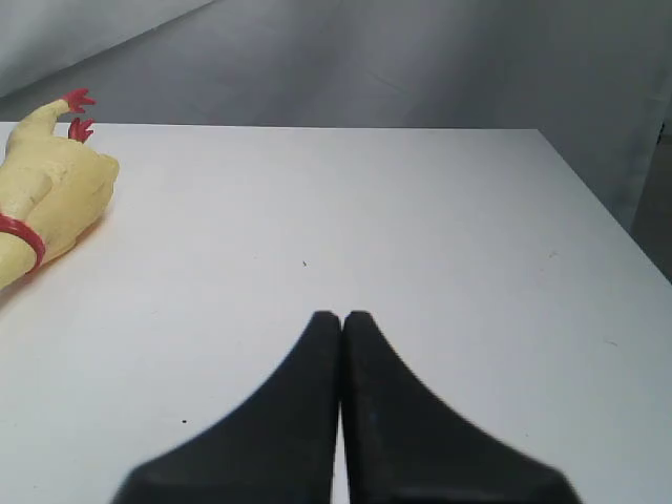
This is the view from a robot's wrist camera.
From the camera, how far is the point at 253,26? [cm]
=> 75.1 cm
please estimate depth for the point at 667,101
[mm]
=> 799 mm
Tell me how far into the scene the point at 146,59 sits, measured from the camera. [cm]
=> 78.0 cm
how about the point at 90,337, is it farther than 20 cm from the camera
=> Yes
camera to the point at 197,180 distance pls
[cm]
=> 54.0 cm
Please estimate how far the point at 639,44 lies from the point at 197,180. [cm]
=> 65.7 cm
